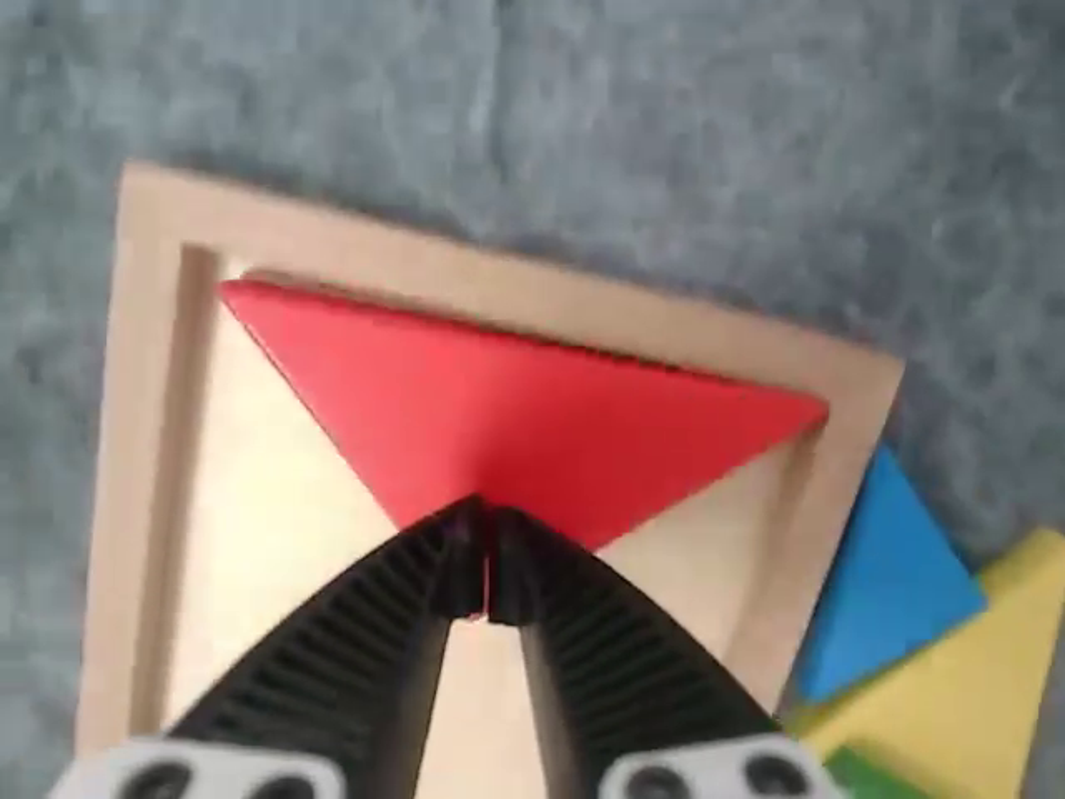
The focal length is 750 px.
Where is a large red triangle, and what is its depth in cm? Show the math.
Position in the image: (518, 408)
Edges: (492, 502), (527, 334)
Size in pixels = sqrt((527 - 492)^2 + (502 - 334)^2) = 172 px
Physical size: about 2.7 cm
Distance from the camera = focal length * physical size / size in pixels = 750 * 2.7 / 172 = 11.8 cm
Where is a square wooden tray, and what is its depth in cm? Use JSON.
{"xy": [501, 288], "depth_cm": 11.0}
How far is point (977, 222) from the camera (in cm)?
11.4
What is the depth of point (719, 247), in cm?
11.6
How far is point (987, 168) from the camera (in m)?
0.112
